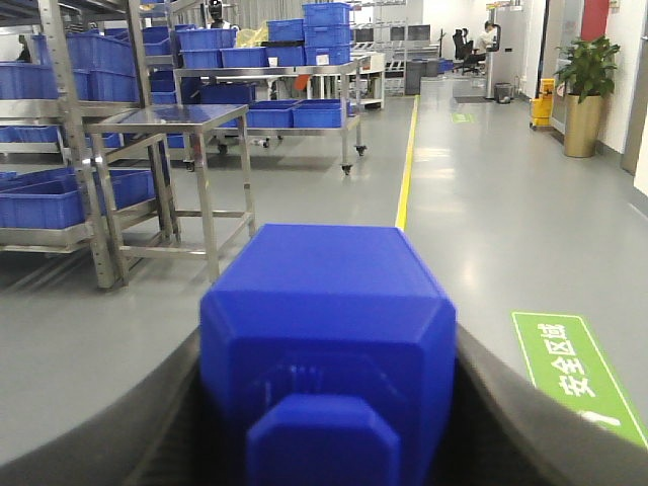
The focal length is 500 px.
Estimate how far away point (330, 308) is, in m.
0.086
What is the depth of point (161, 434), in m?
0.072
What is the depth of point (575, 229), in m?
2.889
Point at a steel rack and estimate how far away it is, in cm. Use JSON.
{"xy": [86, 152], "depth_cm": 214.2}
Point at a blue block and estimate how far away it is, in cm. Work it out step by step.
Pixel: (324, 274)
Opposite edges: (199, 354), (455, 354)
Size in the image = 455 - 199 = 256 px
Actual size ≈ 4.6 cm
Distance = focal length × actual size / size in the image = 500 × 4.6 / 256 = 9.0 cm
